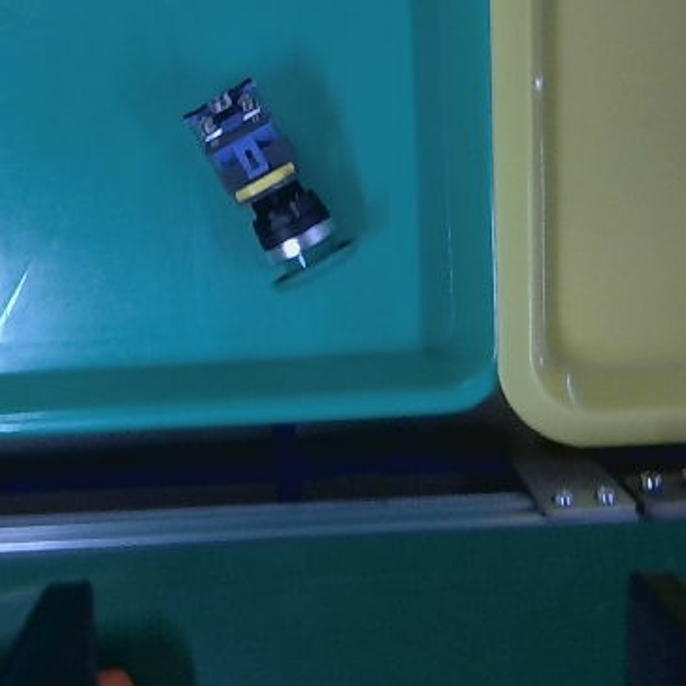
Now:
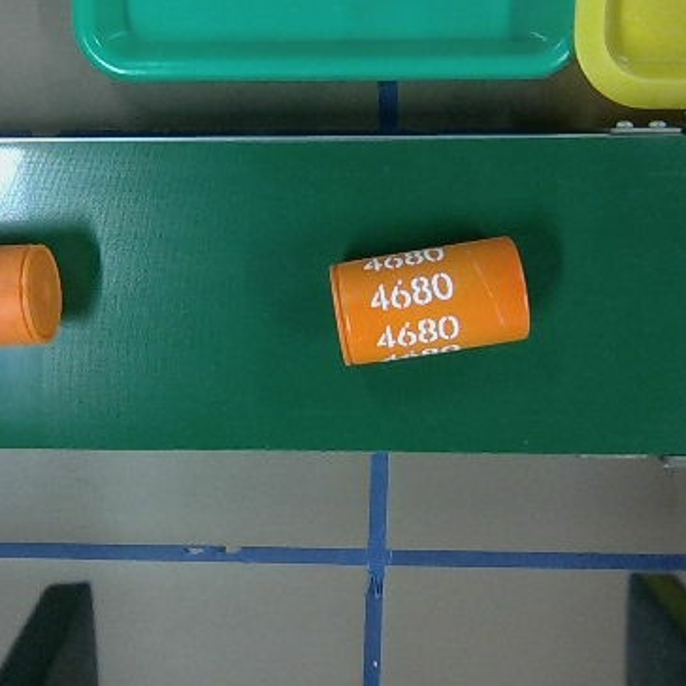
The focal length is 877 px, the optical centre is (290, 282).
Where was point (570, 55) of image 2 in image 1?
[493, 389]
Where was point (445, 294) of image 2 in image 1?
out of view
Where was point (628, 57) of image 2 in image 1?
[570, 371]
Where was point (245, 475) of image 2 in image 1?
out of view
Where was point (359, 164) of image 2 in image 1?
[230, 573]
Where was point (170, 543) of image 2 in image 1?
out of view
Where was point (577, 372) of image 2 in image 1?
out of view
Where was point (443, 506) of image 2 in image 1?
out of view
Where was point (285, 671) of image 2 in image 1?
out of view
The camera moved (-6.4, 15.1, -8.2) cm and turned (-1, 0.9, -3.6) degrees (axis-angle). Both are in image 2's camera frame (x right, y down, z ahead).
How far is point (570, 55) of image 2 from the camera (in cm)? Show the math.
Same point in image 1: (493, 389)
Lens distortion: small
With the camera's turn undone = (493, 389) rotated by (1, -0.9, 3.6) degrees = (472, 385)
Parallax in y = 385 − 55 = 330 px
Pixels from centre = 385 − 282 = 103 px
Depth = (focal length × move down − pixels from centre × move ahead) ÷ parallax = (877 × 15.1 − 103 × (-8.2)) ÷ 330 = (13242.7 − (-844.6)) ÷ 330 = 14087.3 ÷ 330 = 42.7 cm
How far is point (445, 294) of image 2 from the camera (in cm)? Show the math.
Same point in image 1: out of view, so can't triangulate
Depth ≈ 37.7 cm
